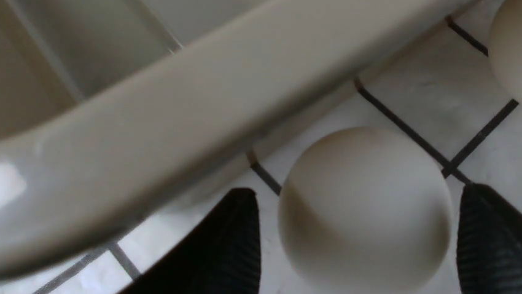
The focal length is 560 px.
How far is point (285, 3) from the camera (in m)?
0.073
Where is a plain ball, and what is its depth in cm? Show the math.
Pixel: (364, 204)
Opposite edges: (278, 210), (452, 210)
Size in pixels = 452 - 278 = 174 px
True size ≈ 3.6 cm
Distance from the camera = focal length * true size / size in pixels = 560 * 3.6 / 174 = 11.6 cm
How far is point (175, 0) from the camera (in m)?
0.181
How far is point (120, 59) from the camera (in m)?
0.168
